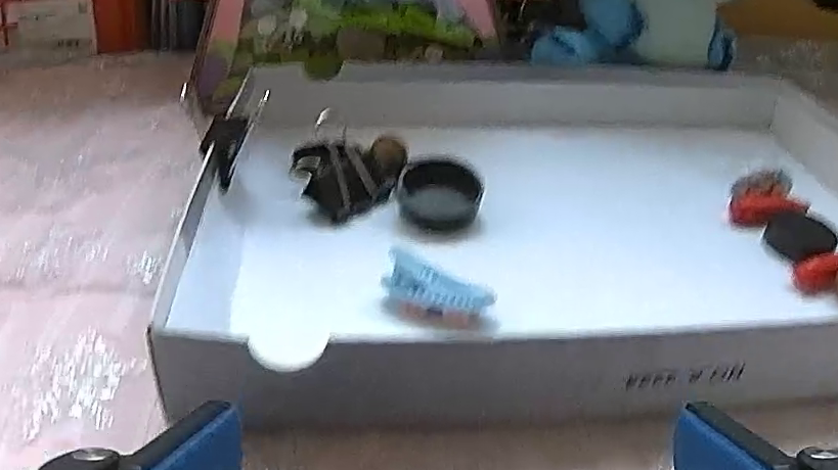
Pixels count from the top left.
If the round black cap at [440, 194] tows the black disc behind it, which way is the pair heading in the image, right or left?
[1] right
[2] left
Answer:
2
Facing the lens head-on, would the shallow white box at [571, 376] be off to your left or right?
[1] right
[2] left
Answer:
2
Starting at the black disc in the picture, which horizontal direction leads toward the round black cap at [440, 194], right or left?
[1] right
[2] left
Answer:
2
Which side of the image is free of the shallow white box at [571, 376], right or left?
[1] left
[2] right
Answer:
1
